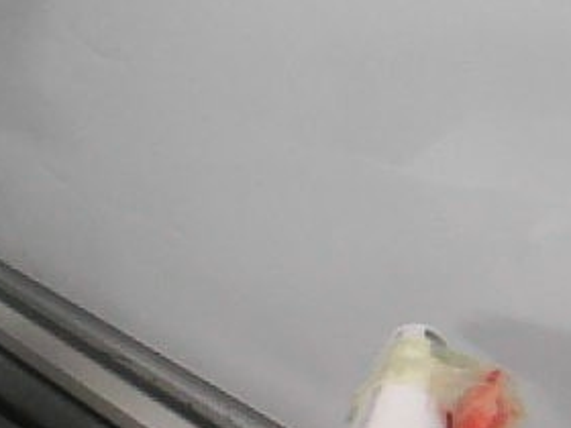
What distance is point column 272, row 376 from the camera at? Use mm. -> About 360 mm from the camera.
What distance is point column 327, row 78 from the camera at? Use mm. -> About 253 mm from the camera.
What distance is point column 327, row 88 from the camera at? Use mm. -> About 255 mm from the camera.
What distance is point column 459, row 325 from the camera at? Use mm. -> About 264 mm from the camera.
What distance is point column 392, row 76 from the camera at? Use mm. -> About 235 mm from the camera.
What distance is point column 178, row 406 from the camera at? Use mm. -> About 466 mm from the camera.
